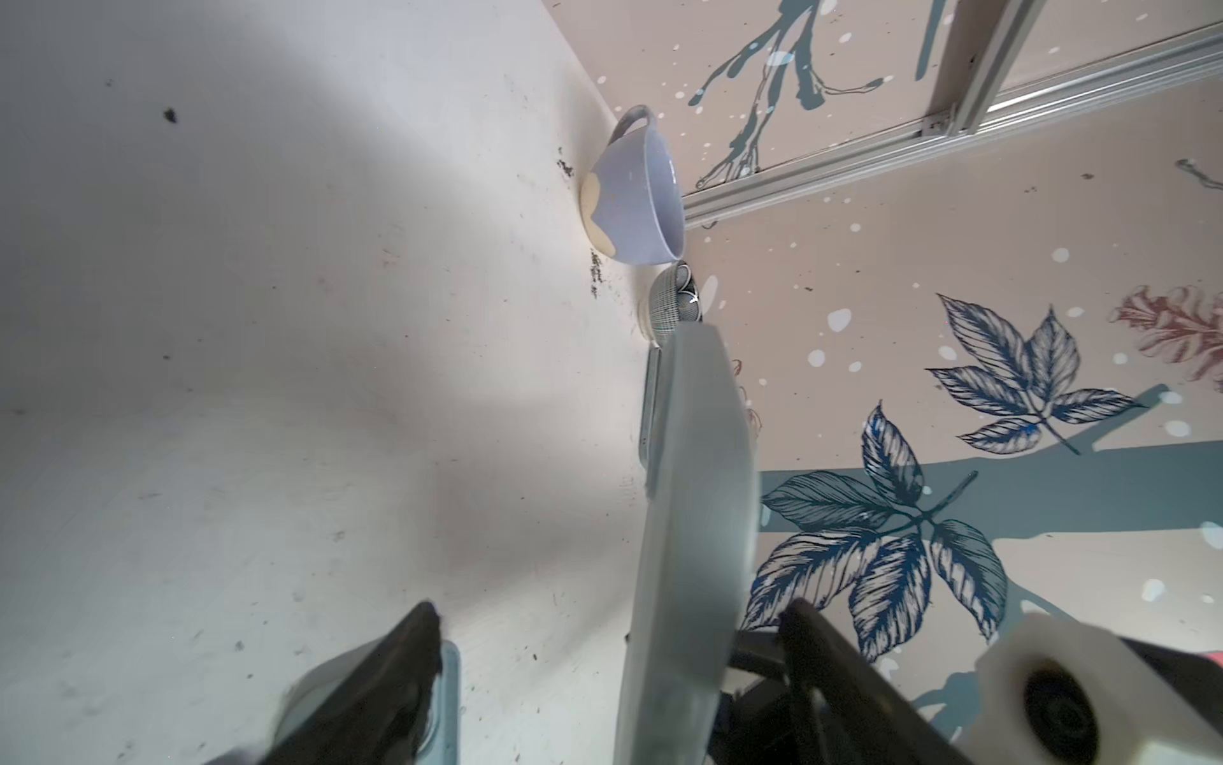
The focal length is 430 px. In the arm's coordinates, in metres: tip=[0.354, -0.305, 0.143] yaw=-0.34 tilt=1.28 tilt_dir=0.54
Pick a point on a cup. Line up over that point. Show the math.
Cup: at (630, 187)
Where the gripper would land: (253, 600)
Gap right in the image ~ 0.172 m
Gap up in the image ~ 0.279 m
Image right, in the arm's axes = (cos(yaw), sin(yaw)) = (cos(-0.34), sin(-0.34)) = (0.943, -0.333)
Image up, in the arm's axes = (-sin(yaw), cos(yaw)) = (0.333, 0.943)
Move = gap right * image right + gap up * image up = 0.172 * (0.943, -0.333) + 0.279 * (0.333, 0.943) = (0.255, 0.206) m
New position = tip + move = (0.354, -0.305) + (0.255, 0.206) = (0.609, -0.099) m
Distance to move = sqrt(0.255**2 + 0.206**2) = 0.328 m
Already lined up (within 0.02 m)? 0.328 >= 0.02, so no
